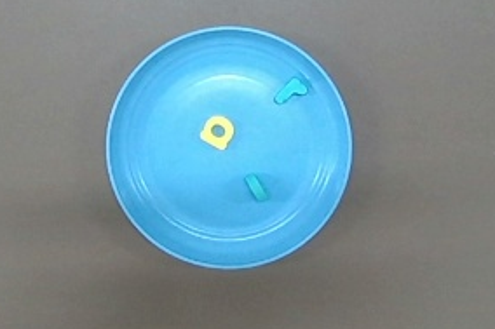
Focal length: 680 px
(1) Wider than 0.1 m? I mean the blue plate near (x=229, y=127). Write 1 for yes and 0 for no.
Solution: 1
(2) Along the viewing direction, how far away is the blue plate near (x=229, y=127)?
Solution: Approximately 0.557 m.
